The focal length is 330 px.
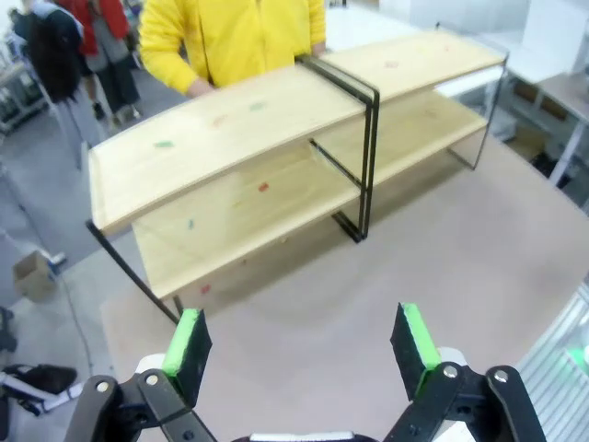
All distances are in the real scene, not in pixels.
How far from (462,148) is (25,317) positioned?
2.497m

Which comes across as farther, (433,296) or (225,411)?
(433,296)

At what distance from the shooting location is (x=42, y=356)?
4.683 ft

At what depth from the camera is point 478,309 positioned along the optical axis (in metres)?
0.589

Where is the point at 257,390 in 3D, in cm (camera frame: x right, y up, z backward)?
(-6.9, -29.2, -54.2)

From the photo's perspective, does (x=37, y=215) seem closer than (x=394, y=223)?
No

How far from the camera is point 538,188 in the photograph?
2.499 ft

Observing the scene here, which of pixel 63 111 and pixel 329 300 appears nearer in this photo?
pixel 329 300

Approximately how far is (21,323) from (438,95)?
2.493 metres

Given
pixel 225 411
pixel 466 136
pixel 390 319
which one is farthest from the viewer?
pixel 466 136

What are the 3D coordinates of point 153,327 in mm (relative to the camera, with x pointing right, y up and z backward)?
(-295, -210, -628)

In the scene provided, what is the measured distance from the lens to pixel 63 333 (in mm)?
1518

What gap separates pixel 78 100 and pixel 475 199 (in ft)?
8.669

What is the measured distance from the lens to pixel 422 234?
0.713 meters

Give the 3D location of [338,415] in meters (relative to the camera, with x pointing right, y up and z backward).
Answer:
(0.072, -0.323, -0.504)

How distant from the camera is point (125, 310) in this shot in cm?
65.7

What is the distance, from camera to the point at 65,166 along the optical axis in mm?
2511

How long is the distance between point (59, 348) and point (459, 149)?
83.10 inches

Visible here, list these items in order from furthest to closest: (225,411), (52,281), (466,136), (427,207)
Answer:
(52,281) > (427,207) > (466,136) > (225,411)

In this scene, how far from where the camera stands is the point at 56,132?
2.964 meters

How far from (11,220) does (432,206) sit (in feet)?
10.125

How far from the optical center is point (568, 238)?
2.151ft

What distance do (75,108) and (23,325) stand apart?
1.624 meters
